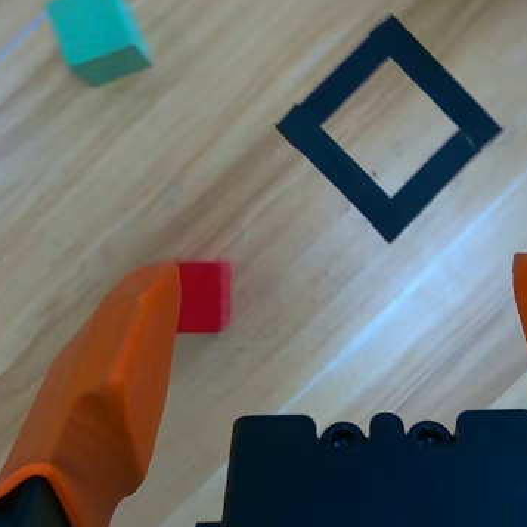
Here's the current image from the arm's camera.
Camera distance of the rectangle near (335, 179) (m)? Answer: 0.366 m or so.
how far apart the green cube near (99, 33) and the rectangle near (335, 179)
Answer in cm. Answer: ~16.0 cm
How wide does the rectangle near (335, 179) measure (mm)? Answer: I'd put it at 102 mm.
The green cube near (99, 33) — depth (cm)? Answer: The depth is 32.4 cm.
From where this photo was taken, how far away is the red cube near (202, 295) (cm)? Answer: Somewhere near 32.5 cm.
